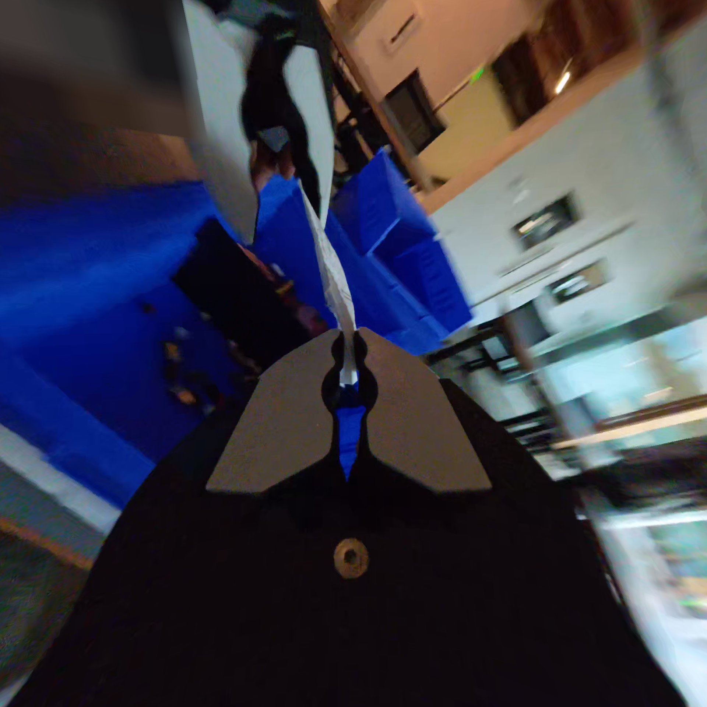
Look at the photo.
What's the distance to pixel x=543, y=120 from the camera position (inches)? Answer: Close to 160.0 inches.
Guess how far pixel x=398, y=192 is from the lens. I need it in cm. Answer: I'd estimate 59.7 centimetres.
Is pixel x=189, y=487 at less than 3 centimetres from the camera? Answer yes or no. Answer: No.
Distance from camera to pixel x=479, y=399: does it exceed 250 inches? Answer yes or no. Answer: No.
